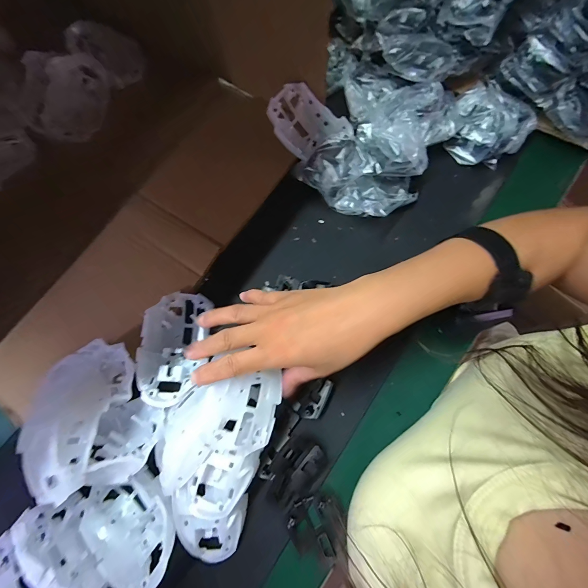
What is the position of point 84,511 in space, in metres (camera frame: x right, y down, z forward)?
(-0.203, 0.210, 0.281)

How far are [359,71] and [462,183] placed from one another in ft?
0.632

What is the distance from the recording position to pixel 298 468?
11.36 inches

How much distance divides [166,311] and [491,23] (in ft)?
1.500

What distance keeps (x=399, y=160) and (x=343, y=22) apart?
241 mm

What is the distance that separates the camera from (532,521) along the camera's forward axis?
0.482 feet

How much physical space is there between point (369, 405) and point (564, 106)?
40.6cm

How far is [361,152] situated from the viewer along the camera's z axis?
0.331m

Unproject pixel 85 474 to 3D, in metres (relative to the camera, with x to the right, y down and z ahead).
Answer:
(-0.177, 0.152, 0.245)

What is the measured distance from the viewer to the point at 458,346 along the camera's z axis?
1.033 feet

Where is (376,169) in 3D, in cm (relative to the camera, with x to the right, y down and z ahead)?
(9.2, -13.9, 32.3)

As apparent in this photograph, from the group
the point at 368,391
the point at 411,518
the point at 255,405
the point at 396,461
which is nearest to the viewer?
the point at 411,518

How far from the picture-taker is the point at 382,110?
13.65 inches

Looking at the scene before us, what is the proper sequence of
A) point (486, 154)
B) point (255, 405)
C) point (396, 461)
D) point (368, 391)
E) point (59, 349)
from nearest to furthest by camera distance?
point (396, 461), point (255, 405), point (368, 391), point (486, 154), point (59, 349)

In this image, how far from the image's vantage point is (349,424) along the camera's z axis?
0.304 metres

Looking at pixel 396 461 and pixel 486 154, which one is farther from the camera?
pixel 486 154

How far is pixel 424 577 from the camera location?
0.149 m

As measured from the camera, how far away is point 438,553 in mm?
153

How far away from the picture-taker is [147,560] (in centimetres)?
25.6

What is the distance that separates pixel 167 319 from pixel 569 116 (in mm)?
512

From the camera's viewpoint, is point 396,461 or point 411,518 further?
point 396,461

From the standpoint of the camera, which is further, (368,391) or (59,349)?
(59,349)

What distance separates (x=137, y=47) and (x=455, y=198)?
48.1 centimetres
